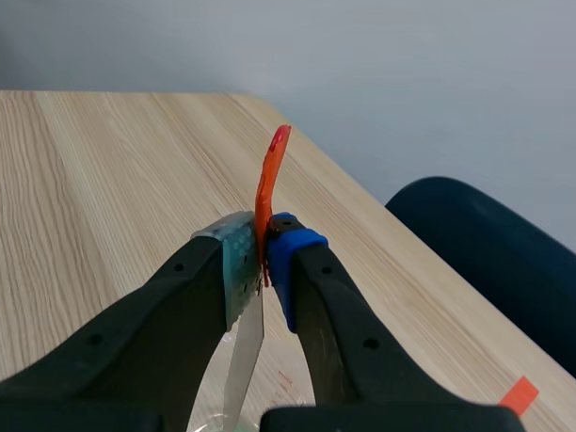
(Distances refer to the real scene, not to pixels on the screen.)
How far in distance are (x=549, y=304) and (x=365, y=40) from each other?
1.722 feet

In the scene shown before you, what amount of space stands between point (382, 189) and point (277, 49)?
399 mm

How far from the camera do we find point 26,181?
39.8 cm

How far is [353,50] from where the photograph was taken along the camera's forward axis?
0.686 meters

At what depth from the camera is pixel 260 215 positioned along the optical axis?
0.385ft

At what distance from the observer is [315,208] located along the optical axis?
509 millimetres

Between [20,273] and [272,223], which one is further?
[20,273]

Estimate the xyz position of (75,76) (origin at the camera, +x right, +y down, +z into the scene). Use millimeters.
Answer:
(-413, -271, 720)

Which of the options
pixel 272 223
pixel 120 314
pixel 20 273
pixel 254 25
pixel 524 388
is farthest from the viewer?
pixel 254 25

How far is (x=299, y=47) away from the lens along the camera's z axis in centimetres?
68.7

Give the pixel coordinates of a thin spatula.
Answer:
(271, 173)

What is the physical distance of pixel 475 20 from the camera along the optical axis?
64.1 centimetres

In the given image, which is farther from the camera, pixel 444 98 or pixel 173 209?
pixel 444 98

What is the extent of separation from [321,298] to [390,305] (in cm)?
35.7

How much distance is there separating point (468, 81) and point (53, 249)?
0.741m

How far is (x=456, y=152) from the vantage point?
81.1 centimetres

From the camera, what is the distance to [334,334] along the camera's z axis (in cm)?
6.7

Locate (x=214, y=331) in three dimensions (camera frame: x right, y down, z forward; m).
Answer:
(-0.020, 0.032, 0.101)
